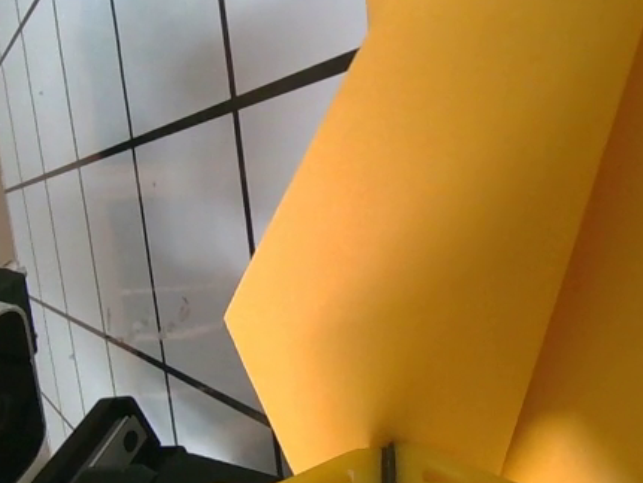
I want to know how far the surface at (224,233) is from the camera. approximately 0.198m
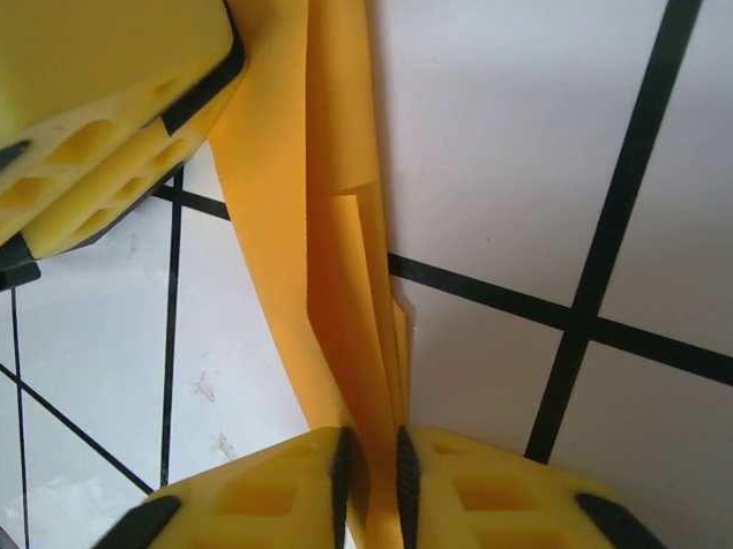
I want to know how far the surface at (601,434) is from the camera. approximately 0.073m
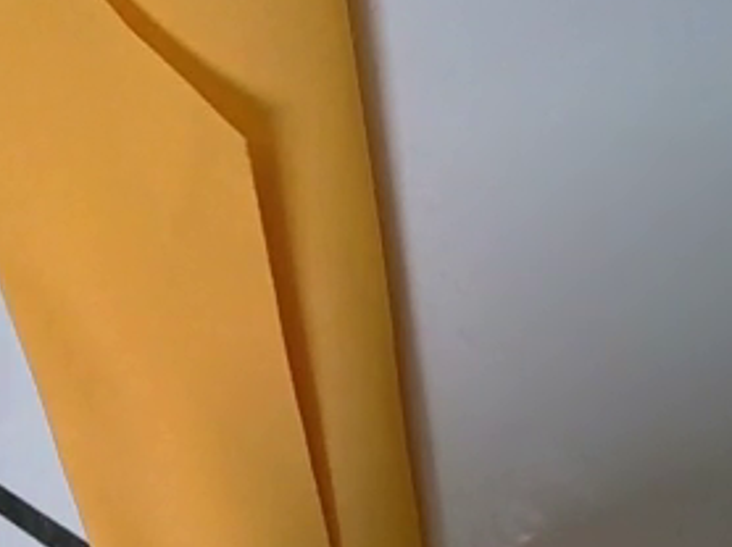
I want to know how far the surface at (570,237) is from the camera. approximately 0.069m
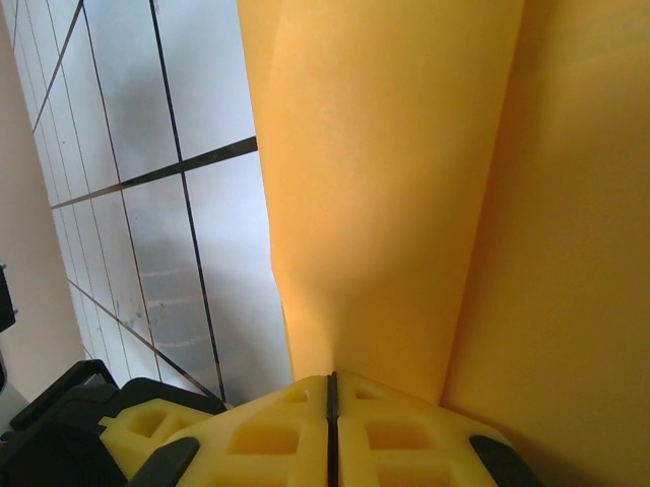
I want to know how far the surface at (374,160) is from the camera. approximately 0.074m
